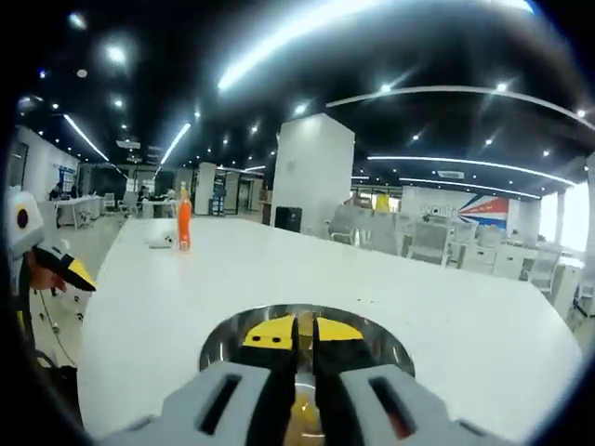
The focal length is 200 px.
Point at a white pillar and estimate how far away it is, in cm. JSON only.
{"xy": [314, 155], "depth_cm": 308.5}
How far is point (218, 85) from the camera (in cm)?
207.0
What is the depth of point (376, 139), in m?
4.173
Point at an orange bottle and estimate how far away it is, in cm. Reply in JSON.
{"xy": [184, 213], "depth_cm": 65.7}
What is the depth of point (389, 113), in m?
2.991
